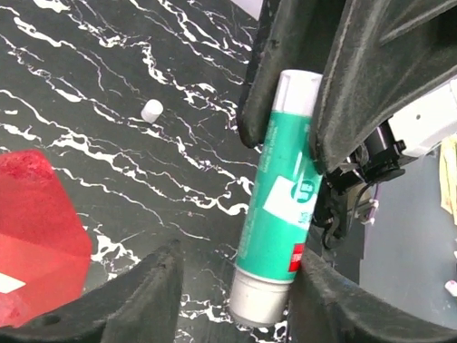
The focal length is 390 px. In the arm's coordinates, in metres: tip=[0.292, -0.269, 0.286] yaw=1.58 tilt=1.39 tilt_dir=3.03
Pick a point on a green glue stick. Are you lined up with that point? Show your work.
Green glue stick: pixel (286, 187)
Going straight down, the gripper lands at: (69, 335)
Error right in the picture ≈ -0.014 m, ignoring height (the point only appears right of the landing spot because of the viewpoint)
Error up in the picture ≈ -0.001 m
Picture right, in the arm's axes = (cos(yaw), sin(yaw)) = (cos(1.58), sin(1.58)) = (-0.009, 1.000)
Picture up, in the arm's axes = (-sin(yaw), cos(yaw)) = (-1.000, -0.009)
Move = error right × picture right + error up × picture up = -0.014 × (-0.009, 1.000) + (-0.001) × (-1.000, -0.009) = (0.001, -0.014) m
Target = tip + move = (0.292, -0.269) + (0.001, -0.014) = (0.293, -0.283) m
Distance to move = √(0.001² + (-0.014)²) = 0.014 m
Lined up (within 0.02 m)? 0.014 < 0.02, so yes
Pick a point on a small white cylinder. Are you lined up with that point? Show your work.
Small white cylinder: pixel (152, 109)
Going straight down, the gripper lands at: (69, 335)
Error right in the picture ≈ 0.040 m
Error up in the picture ≈ 0.260 m
Picture right, in the arm's axes = (cos(yaw), sin(yaw)) = (cos(1.58), sin(1.58)) = (-0.009, 1.000)
Picture up, in the arm's axes = (-sin(yaw), cos(yaw)) = (-1.000, -0.009)
Move = error right × picture right + error up × picture up = 0.040 × (-0.009, 1.000) + 0.260 × (-1.000, -0.009) = (-0.260, 0.038) m
Target = tip + move = (0.292, -0.269) + (-0.260, 0.038) = (0.032, -0.231) m
Distance to move = √((-0.260)² + 0.038²) = 0.263 m
Lined up (within 0.02 m)? 0.263 ≥ 0.02, so no
